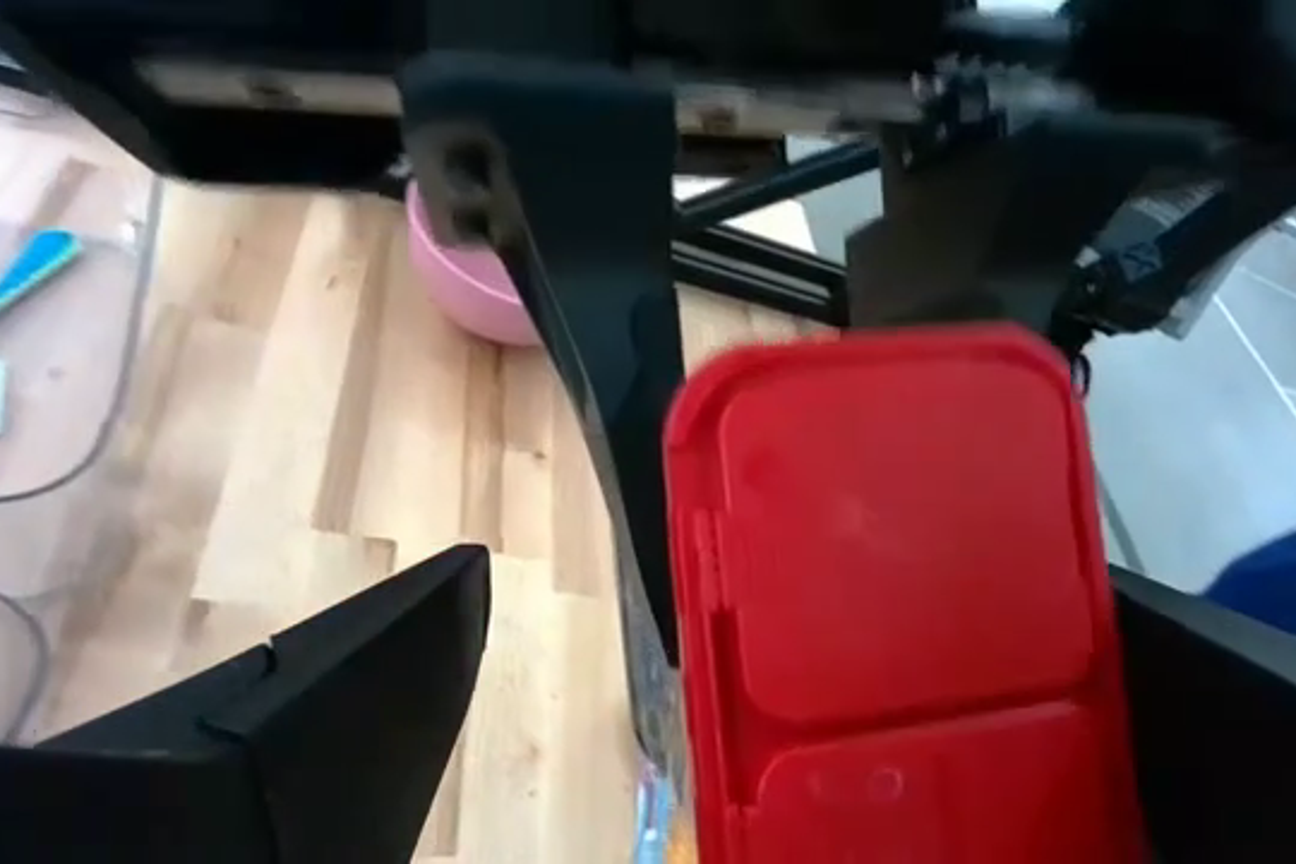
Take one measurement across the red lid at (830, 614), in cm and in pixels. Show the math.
True size ≈ 4.5 cm
Endpoints: (680, 629), (1110, 588)
Apparent size = √((1110 − 680)² + (629 − 588)²) = 432 px
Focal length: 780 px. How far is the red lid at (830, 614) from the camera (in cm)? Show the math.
Distance from the camera = focal length × true size ÷ apparent size = 780 × 4.5 ÷ 432 = 8.1 cm
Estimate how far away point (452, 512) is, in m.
0.443
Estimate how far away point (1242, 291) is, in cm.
385.5
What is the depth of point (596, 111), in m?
0.085
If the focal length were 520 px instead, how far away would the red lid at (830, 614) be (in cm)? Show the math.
Distance from the camera = focal length × true size ÷ apparent size = 520 × 4.5 ÷ 432 = 5.4 cm
